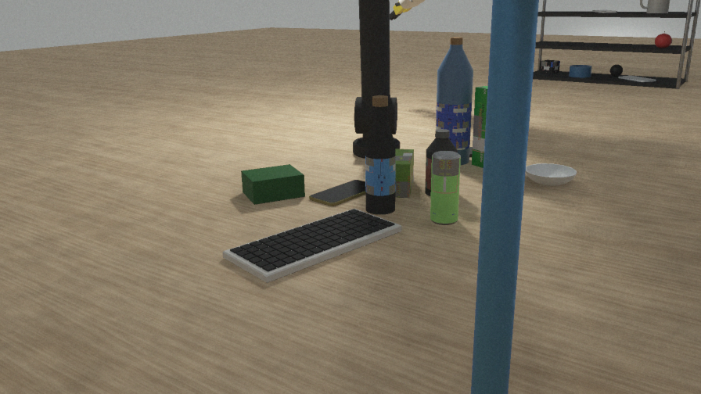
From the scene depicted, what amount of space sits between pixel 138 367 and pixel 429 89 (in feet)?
7.071

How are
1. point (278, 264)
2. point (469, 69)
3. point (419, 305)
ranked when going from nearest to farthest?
point (419, 305)
point (278, 264)
point (469, 69)

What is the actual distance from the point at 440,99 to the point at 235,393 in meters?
1.007

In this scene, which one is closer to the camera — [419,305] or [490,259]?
[490,259]

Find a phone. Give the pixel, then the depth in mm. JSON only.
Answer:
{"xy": [340, 193], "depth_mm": 1317}

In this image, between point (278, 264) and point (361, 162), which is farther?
point (361, 162)

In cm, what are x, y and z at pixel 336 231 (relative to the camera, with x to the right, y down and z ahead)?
(-2.6, 6.2, 108.7)

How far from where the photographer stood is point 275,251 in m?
1.010

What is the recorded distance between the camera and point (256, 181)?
126.8 cm

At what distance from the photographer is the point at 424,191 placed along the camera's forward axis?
1348 mm

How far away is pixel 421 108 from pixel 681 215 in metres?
1.214

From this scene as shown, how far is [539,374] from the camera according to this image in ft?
2.317

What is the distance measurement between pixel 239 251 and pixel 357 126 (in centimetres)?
68.0

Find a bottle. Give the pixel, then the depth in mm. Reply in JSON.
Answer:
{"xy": [380, 161], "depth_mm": 1176}

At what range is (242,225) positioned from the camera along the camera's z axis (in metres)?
1.170

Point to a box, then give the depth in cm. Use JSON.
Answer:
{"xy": [273, 184], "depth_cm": 128.6}

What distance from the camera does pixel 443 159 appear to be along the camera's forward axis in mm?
1109

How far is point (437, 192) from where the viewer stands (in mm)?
1134

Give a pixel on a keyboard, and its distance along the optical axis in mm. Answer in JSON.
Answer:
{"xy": [310, 244], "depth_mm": 1035}

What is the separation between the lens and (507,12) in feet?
1.209

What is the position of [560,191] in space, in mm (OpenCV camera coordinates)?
(461, -13, 1331)
